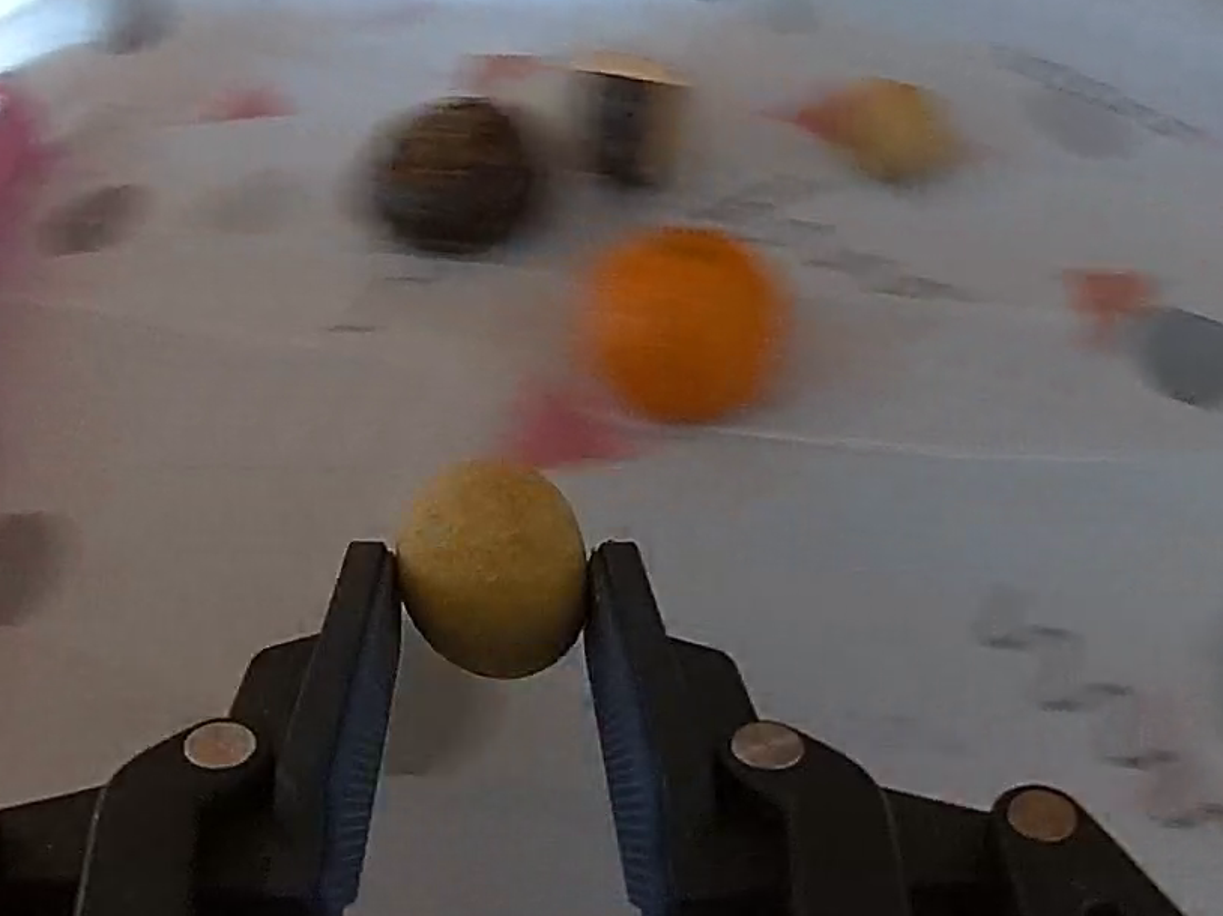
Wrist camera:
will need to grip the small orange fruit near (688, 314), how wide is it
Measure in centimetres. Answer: 4.0
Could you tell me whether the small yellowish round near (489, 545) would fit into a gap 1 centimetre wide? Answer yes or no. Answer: No
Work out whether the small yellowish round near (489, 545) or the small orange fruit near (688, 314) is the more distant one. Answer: small orange fruit
